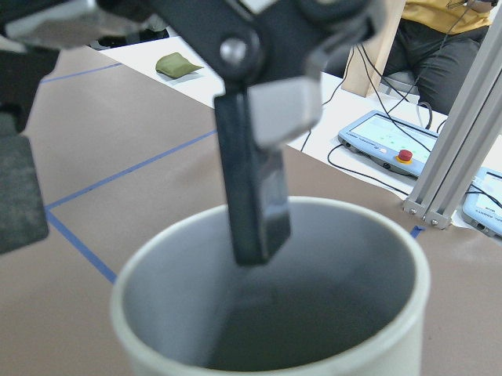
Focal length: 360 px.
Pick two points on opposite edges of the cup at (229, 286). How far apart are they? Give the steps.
True span ≈ 8.6 cm
Edge pixels: (114, 286), (428, 286)
Span in pixels = 428 − 114 = 314 px
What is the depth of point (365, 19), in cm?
9.1
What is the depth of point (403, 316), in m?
0.084
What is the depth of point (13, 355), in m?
0.337
